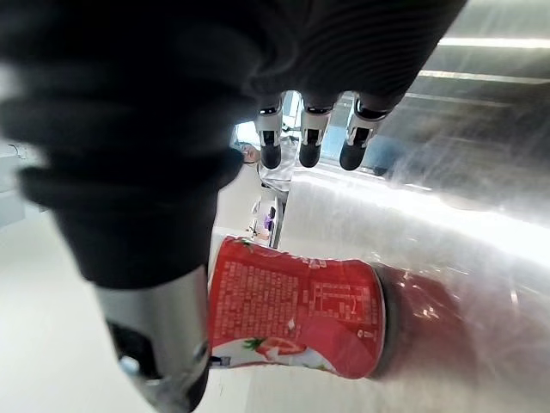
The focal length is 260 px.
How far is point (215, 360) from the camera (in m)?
0.121
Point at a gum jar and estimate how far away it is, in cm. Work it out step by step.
Location: (301, 310)
Opposite edges: (294, 365), (302, 257)
Span in pixels = sqrt((302 - 294)^2 + (365 - 257)^2) = 108 px
True span ≈ 5.4 cm
Depth = focal length * true span / span in pixels = 260 * 5.4 / 108 = 13.0 cm
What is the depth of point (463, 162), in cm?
13.2
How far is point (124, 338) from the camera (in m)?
0.065
